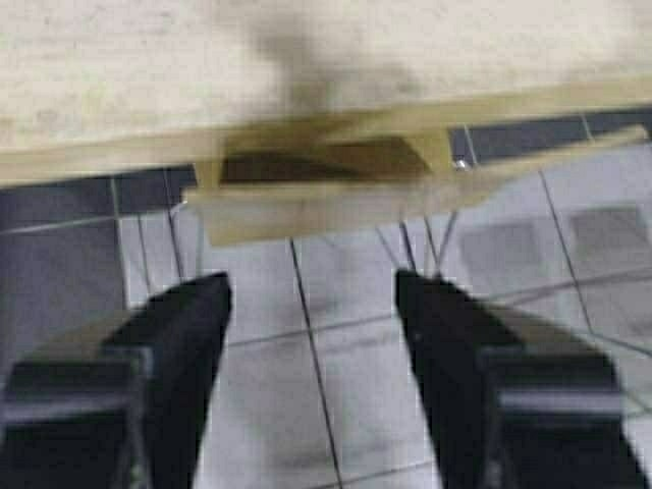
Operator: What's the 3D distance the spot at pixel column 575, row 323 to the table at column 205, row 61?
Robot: about 99.8 centimeters
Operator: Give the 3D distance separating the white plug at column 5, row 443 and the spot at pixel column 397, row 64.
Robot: not in frame
